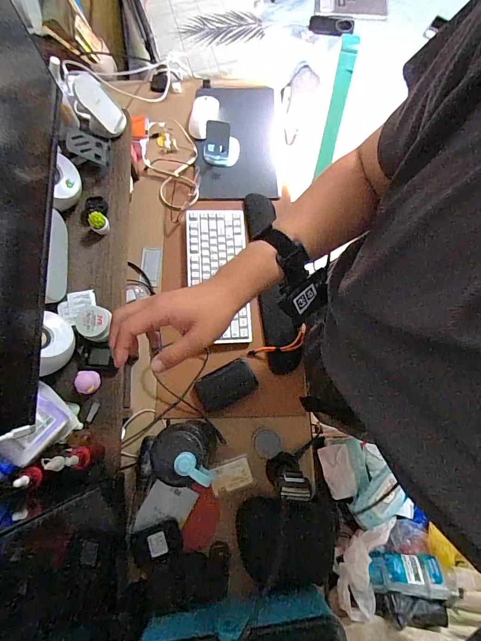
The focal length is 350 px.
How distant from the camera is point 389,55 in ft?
4.089

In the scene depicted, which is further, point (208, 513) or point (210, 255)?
point (210, 255)

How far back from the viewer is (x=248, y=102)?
940 millimetres

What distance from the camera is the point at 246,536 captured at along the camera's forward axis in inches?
32.43

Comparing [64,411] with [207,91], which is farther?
[207,91]

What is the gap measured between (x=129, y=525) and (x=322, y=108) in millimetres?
1232

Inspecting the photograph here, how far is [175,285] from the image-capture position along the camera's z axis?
791mm

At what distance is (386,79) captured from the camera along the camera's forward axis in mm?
1302

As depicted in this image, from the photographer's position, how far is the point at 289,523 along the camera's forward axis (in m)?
0.843

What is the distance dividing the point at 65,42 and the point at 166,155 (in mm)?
347

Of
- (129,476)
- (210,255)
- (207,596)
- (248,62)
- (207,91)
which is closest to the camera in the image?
(207,596)

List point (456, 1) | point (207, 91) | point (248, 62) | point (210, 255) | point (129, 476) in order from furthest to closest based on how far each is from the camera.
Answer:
point (456, 1)
point (248, 62)
point (207, 91)
point (210, 255)
point (129, 476)

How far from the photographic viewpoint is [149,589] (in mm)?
590

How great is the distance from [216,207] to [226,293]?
505 millimetres

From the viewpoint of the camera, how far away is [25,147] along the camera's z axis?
2.701ft

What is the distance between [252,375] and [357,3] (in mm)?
1346

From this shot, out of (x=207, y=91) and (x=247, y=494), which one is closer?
(x=247, y=494)

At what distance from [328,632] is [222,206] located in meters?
0.801

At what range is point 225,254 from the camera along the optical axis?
779mm

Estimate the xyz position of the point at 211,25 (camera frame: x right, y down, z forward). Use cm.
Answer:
(-8.6, -87.3, 103.6)

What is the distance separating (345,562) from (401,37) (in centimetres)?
161.6

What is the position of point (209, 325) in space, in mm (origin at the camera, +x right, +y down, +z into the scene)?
(-33, 5, 368)

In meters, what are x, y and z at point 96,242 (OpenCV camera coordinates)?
(-0.295, -0.159, 0.715)
